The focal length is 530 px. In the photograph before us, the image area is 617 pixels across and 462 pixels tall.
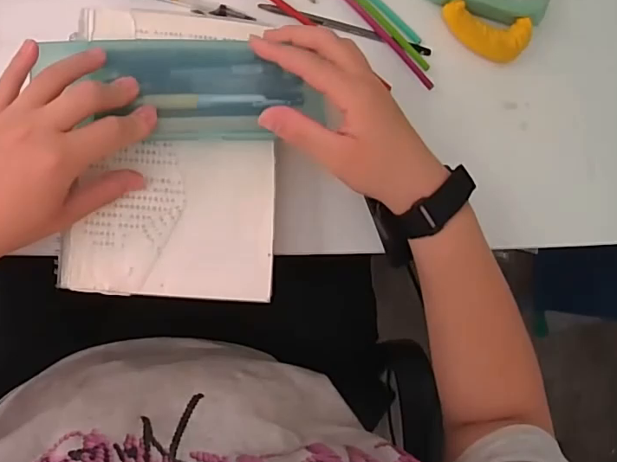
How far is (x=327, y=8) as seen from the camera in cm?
46.1

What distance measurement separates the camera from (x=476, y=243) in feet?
1.294

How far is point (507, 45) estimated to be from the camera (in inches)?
19.75

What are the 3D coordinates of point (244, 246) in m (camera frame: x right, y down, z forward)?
(-0.046, 0.011, 0.378)

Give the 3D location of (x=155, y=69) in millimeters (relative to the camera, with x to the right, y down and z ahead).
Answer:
(-103, -114, 352)

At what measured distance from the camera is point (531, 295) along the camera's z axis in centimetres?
145.7

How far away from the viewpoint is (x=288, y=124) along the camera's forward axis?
1.177 feet

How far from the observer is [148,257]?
35.6cm

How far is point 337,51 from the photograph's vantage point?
372mm

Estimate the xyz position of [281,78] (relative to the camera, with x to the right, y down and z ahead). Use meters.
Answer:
(-0.016, -0.110, 0.381)

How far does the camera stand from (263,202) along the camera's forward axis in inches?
15.18

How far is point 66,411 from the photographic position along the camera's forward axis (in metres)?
0.324
